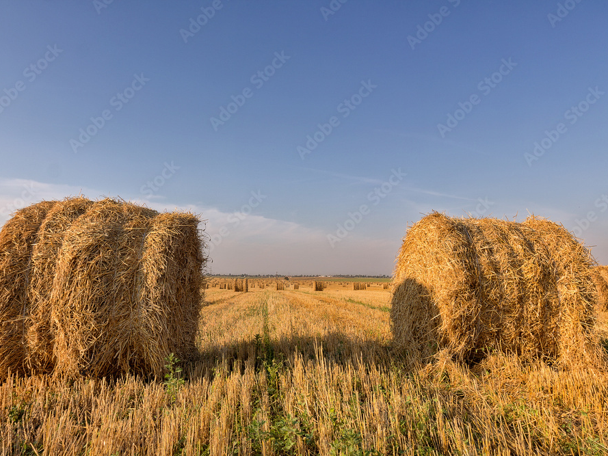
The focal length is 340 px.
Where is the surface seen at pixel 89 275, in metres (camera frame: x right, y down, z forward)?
(-3.29, 0.73, 5.04)

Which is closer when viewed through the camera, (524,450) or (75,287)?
(524,450)

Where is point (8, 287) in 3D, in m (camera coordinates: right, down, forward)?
(-4.61, 0.93, 5.07)

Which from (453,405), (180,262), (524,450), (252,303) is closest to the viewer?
(524,450)

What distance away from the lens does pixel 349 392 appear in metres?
4.72

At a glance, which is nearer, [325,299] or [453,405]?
[453,405]

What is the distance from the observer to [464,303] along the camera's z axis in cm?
606

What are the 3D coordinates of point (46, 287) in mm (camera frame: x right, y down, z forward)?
(-4034, 935, 5112)

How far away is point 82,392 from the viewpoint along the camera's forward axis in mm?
4612

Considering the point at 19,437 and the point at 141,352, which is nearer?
the point at 19,437

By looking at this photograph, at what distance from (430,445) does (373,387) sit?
1407mm

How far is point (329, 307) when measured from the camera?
15.9 m

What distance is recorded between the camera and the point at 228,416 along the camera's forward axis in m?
3.93

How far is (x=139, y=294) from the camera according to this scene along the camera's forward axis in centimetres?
512

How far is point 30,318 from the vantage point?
16.6 feet

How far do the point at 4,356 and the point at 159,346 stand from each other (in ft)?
7.80

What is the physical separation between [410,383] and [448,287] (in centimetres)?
192

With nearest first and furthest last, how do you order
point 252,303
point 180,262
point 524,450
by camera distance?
1. point 524,450
2. point 180,262
3. point 252,303

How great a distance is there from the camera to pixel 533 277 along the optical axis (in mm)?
6284

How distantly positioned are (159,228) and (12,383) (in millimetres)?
3066

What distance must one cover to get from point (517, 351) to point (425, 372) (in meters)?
1.90

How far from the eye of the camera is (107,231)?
535 cm

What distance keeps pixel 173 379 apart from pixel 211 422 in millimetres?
1345
